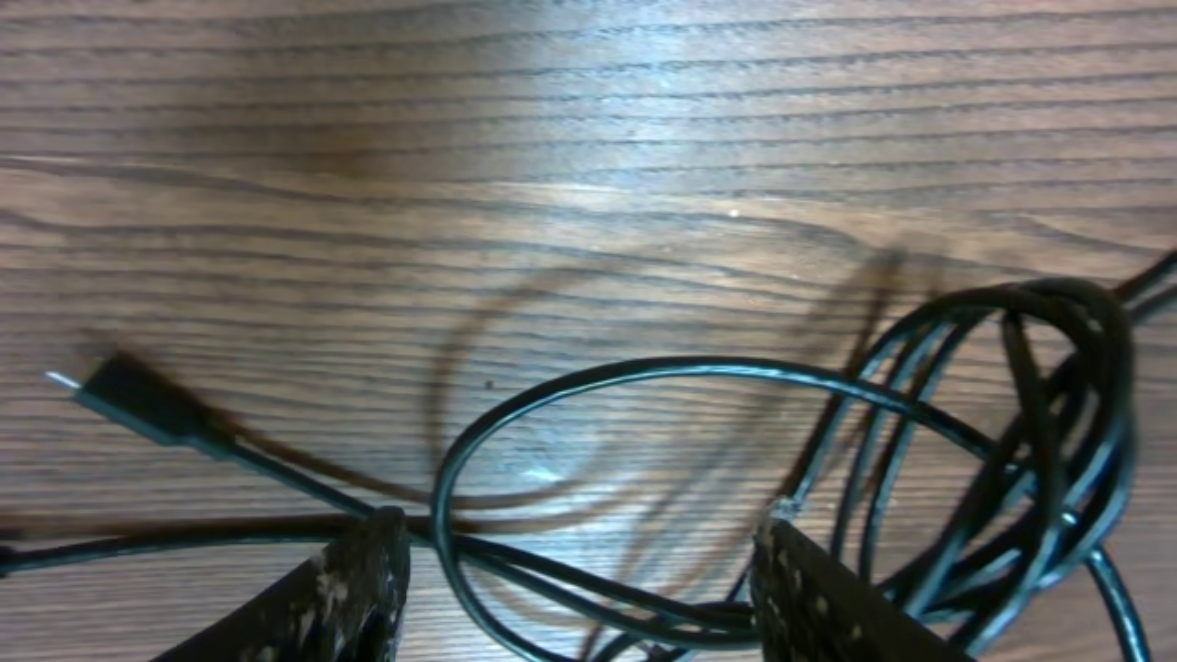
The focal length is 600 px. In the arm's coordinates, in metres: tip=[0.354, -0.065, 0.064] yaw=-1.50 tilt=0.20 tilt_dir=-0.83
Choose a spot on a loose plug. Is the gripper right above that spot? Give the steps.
Loose plug: pixel (131, 399)
Going straight down, the gripper lands at: (548, 380)
Offset right in the image ~ -0.099 m
Offset up in the image ~ 0.001 m
Image right, in the arm's axes = (cos(yaw), sin(yaw)) = (cos(-1.50), sin(-1.50)) = (0.071, -0.997)
Image up, in the arm's axes = (-sin(yaw), cos(yaw)) = (0.997, 0.071)
Move = offset right * image right + offset up * image up = -0.099 * (0.071, -0.997) + 0.001 * (0.997, 0.071) = (-0.006, 0.099) m
Goal = tip + move = (0.354, -0.065) + (-0.006, 0.099) = (0.348, 0.034) m
Length of the move = sqrt((-0.006)**2 + 0.099**2) = 0.099 m
Lined up (within 0.02 m)? 0.099 >= 0.02, so no
